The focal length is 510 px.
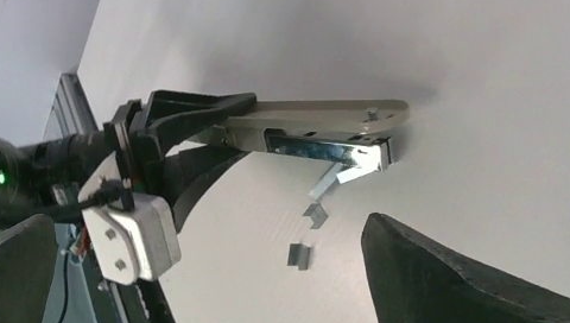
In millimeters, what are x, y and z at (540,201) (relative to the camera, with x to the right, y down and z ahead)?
(118, 19, 256)

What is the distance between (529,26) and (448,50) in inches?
1.71

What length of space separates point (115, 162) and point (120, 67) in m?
0.42

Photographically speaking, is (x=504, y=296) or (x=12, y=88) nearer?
(x=504, y=296)

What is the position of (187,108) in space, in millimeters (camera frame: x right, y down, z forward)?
(-73, -39, 373)

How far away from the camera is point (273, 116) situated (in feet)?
1.14

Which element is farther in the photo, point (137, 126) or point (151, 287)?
point (151, 287)

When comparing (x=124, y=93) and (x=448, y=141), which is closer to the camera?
(x=448, y=141)

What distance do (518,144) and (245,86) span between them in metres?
0.24

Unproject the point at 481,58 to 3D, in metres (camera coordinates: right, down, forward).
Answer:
(0.102, -0.054, 0.286)

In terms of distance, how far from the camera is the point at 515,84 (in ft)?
0.89

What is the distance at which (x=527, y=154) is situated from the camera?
0.26 metres

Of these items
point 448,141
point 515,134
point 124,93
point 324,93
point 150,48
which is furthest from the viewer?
point 124,93

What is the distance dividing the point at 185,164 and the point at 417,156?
16.1cm

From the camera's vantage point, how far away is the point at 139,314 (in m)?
0.56

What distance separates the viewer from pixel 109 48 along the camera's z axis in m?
0.72

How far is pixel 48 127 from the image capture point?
92.2cm

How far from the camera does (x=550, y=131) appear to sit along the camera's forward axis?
0.26 meters

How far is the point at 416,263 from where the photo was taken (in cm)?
11.5

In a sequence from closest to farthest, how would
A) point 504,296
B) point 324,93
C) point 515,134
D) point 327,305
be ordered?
point 504,296, point 515,134, point 327,305, point 324,93

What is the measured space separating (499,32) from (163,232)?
0.669ft

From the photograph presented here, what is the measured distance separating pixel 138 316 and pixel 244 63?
307 millimetres

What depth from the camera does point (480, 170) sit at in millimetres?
280
